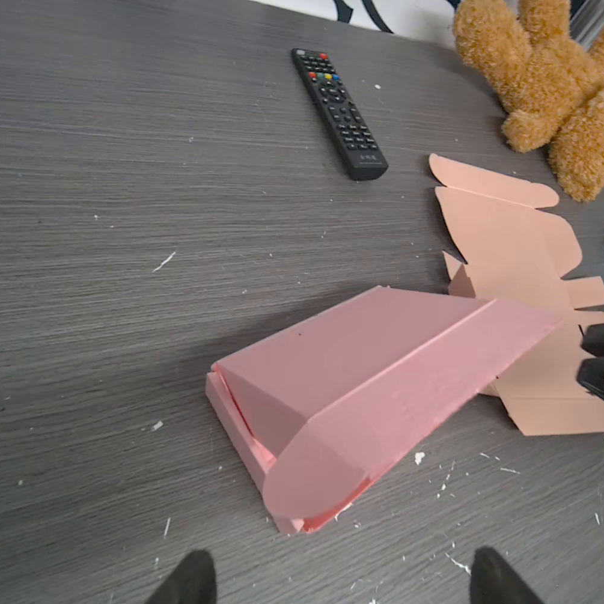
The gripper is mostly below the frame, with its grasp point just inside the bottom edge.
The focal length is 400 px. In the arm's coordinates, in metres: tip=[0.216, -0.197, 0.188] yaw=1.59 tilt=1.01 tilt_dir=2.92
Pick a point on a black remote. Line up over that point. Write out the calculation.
Black remote: at (361, 154)
Going straight down, the gripper lands at: (225, 578)
Offset right in the image ≈ 0.085 m
Offset up in the image ≈ 0.348 m
Image right, in the arm's axes = (cos(yaw), sin(yaw)) = (cos(1.59), sin(1.59)) = (-0.019, 1.000)
Image up, in the arm's axes = (-sin(yaw), cos(yaw)) = (-1.000, -0.019)
Move = offset right × image right + offset up × image up = 0.085 × (-0.019, 1.000) + 0.348 × (-1.000, -0.019) = (-0.350, 0.078) m
Goal = tip + move = (0.216, -0.197) + (-0.350, 0.078) = (-0.134, -0.119) m
Distance to move = √((-0.350)² + 0.078²) = 0.359 m
Lined up before the move (within 0.02 m)? 0.359 ≥ 0.02, so no
